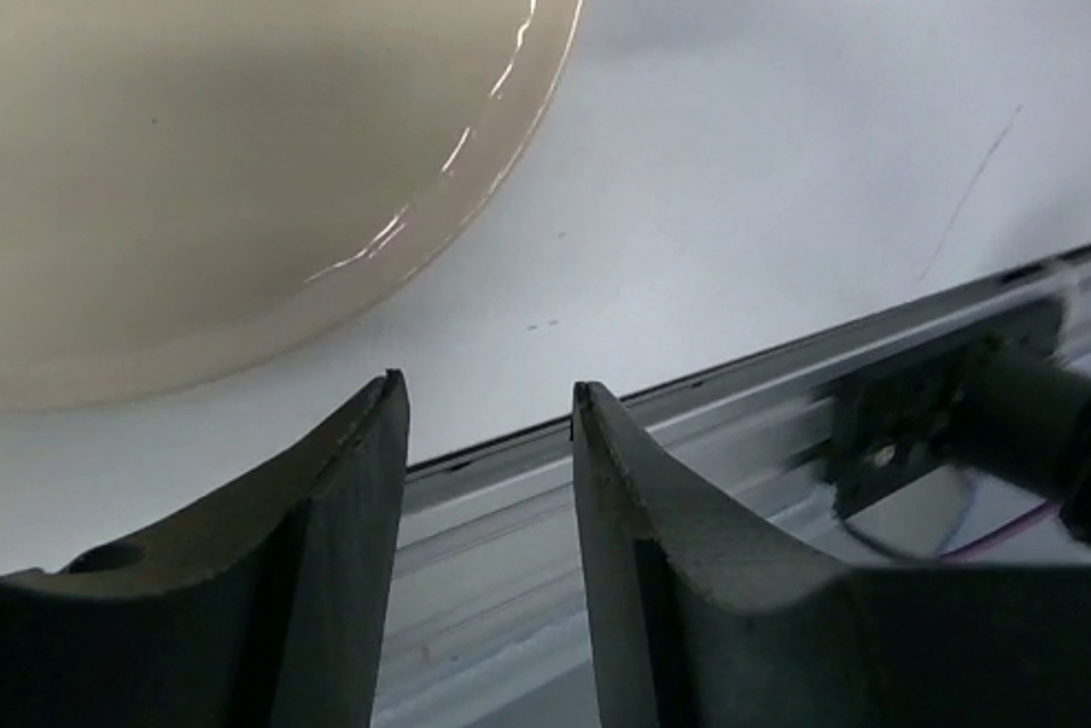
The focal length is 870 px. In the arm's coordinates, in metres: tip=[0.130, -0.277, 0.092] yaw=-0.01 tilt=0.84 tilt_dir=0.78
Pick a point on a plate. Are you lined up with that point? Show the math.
Plate: pixel (192, 40)
Spot straight below the gripper: (290, 277)
Offset right in the image ≈ -0.018 m
Offset up in the image ≈ 0.056 m
Image right, in the arm's axes = (cos(yaw), sin(yaw)) = (cos(-0.01), sin(-0.01)) = (1.000, -0.010)
Image up, in the arm's axes = (-sin(yaw), cos(yaw)) = (0.010, 1.000)
Move = offset right × image right + offset up × image up = -0.018 × (1.000, -0.010) + 0.056 × (0.010, 1.000) = (-0.017, 0.056) m
Goal = tip + move = (0.130, -0.277) + (-0.017, 0.056) = (0.113, -0.221) m
Distance to move = √((-0.017)² + 0.056²) = 0.059 m
Lined up (within 0.02 m)? 0.059 ≥ 0.02, so no
